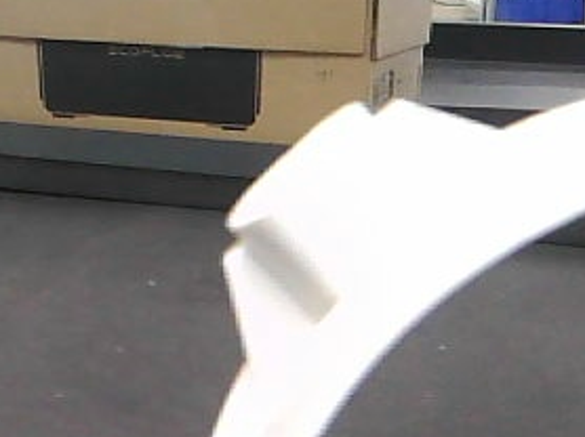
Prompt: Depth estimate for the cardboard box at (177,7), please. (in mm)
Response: 1044

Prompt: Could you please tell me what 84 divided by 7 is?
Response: It is 12.

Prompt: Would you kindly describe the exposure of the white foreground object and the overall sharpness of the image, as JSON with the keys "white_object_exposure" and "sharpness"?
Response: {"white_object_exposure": "overexposed", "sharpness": "somewhat blurry"}

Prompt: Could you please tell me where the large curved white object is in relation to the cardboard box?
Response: The curved white object is in front of the cardboard box, nearer to the camera.

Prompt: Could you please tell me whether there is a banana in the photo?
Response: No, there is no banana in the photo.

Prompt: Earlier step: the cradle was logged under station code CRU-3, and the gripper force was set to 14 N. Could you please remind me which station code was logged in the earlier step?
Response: The station code logged in the earlier step was CRU-3.

